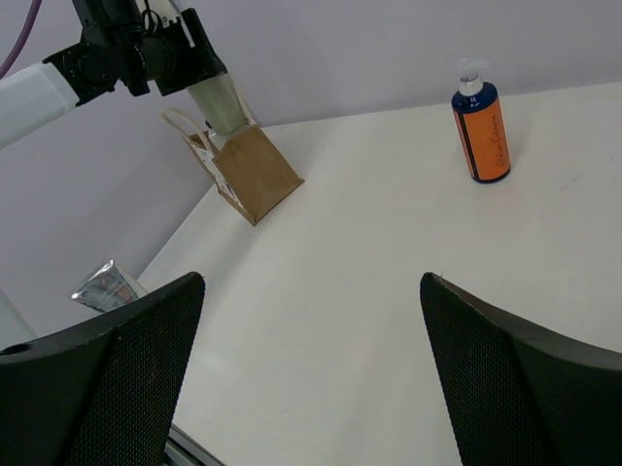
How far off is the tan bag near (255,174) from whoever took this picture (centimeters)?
About 71.8 centimeters.
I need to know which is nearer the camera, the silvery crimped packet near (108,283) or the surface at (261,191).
The silvery crimped packet near (108,283) is the nearer one.
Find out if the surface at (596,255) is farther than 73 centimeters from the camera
no
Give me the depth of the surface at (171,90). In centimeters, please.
Maybe 58.5 centimeters.
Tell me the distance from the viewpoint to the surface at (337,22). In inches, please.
It's about 28.6 inches away.
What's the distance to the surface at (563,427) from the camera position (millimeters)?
About 62 millimeters.
